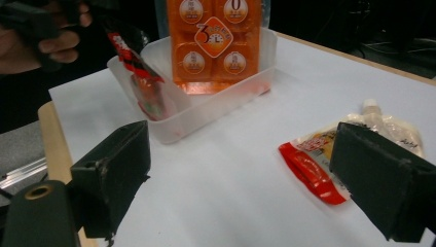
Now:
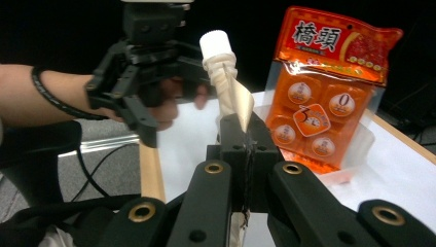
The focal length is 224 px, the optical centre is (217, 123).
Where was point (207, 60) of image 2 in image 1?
moved
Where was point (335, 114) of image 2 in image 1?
[233, 22]
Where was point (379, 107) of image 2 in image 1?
hidden
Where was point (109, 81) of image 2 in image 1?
moved
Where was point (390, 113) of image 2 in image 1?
hidden
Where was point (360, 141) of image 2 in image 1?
[266, 45]
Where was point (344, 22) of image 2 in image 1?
out of view
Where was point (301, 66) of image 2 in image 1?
out of view
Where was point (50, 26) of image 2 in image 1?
out of view
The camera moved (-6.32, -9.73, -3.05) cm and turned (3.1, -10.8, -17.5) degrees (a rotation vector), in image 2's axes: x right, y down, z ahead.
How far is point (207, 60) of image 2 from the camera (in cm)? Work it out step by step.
In image 1: it moved, so can't triangulate
Depth ≈ 11.0 cm
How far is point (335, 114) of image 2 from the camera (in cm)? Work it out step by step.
In image 1: (233, 22)
Lens distortion: small
Without the rotation = (233, 22) rotated by (-3.1, 10.8, 17.5) degrees = (304, 48)
Parallax in y = 48 - 114 = -66 px
Pixels from centre = 48 - 123 = -75 px
Depth = (focal length * move down - pixels from centre * move ahead) / parallax = (224 * (-9.73) - (-75) * (-3.05)) / (-66) = (-2179.52 - 228.75) / (-66) = -2408.27 / (-66) = 36.5 cm
